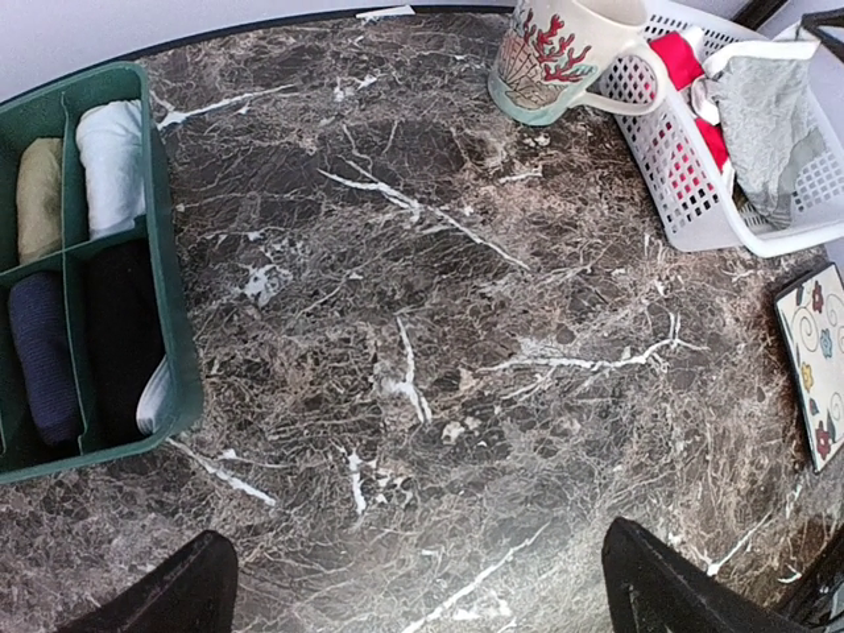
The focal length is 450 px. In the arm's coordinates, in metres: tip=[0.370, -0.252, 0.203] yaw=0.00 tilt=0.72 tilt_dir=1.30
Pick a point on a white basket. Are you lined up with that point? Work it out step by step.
White basket: pixel (702, 218)
Where the gripper would land if it went straight down: (353, 483)
Gap right in the picture ≈ 0.262 m
Gap up in the picture ≈ 0.181 m
Picture right, in the arm's axes = (cos(yaw), sin(yaw)) = (cos(0.00), sin(0.00)) = (1.000, 0.000)
Picture up, in the arm's axes = (-sin(yaw), cos(yaw)) = (0.000, 1.000)
Move = gap right × picture right + gap up × picture up = 0.262 × (1.000, 0.000) + 0.181 × (0.000, 1.000) = (0.262, 0.181) m
Target = tip + move = (0.370, -0.252) + (0.262, 0.181) = (0.632, -0.071) m
Length of the move = √(0.262² + 0.181²) = 0.318 m
Lined up (within 0.02 m)? 0.318 ≥ 0.02, so no
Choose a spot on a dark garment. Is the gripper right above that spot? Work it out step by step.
Dark garment: pixel (36, 297)
Where the gripper would land if it went straight down: (353, 483)
Gap right in the picture ≈ -0.193 m
Gap up in the picture ≈ 0.095 m
Picture right, in the arm's axes = (cos(yaw), sin(yaw)) = (cos(0.00), sin(0.00)) = (1.000, 0.000)
Picture up, in the arm's axes = (-sin(yaw), cos(yaw)) = (0.000, 1.000)
Move = gap right × picture right + gap up × picture up = -0.193 × (1.000, 0.000) + 0.095 × (0.000, 1.000) = (-0.193, 0.095) m
Target = tip + move = (0.370, -0.252) + (-0.193, 0.095) = (0.177, -0.157) m
Length of the move = √((-0.193)² + 0.095²) = 0.215 m
Lined up (within 0.02 m)? 0.215 ≥ 0.02, so no
